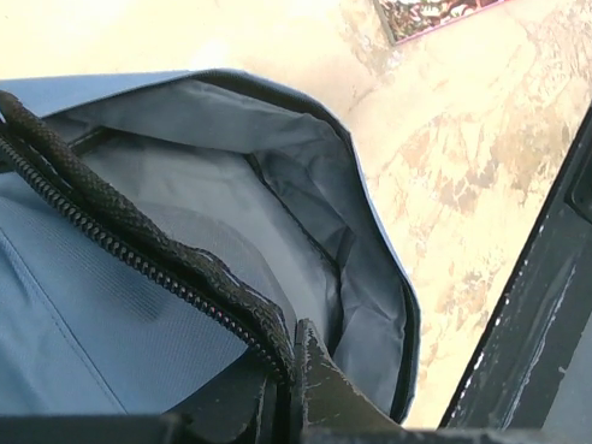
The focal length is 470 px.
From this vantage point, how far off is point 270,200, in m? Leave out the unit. 0.344
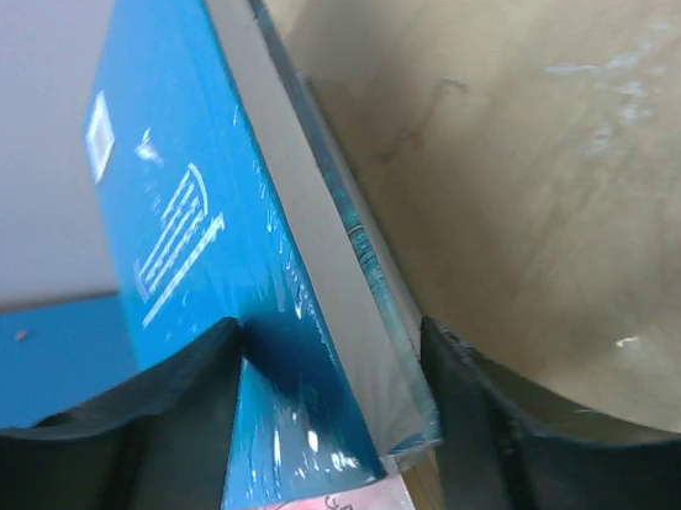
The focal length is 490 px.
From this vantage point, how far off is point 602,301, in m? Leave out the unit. 0.154
